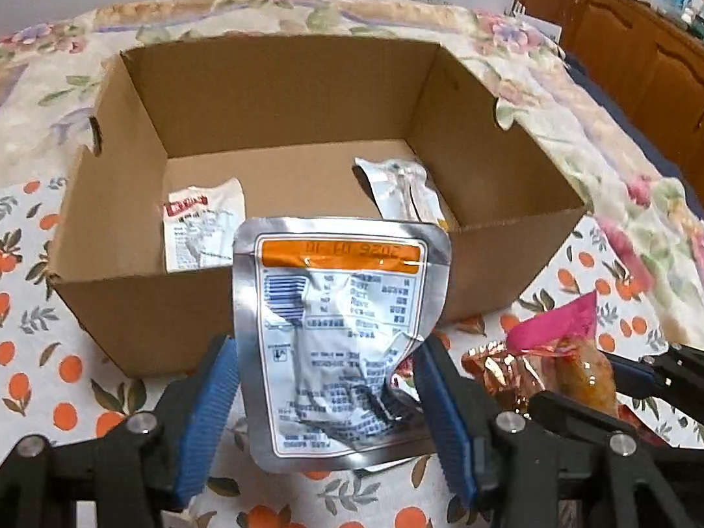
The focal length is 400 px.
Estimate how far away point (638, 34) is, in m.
0.97
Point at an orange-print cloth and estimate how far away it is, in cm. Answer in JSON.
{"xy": [6, 370], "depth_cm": 21.8}
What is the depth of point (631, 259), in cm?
39.4
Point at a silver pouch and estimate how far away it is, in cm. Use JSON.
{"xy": [338, 344], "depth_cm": 11.2}
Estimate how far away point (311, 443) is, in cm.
11.2
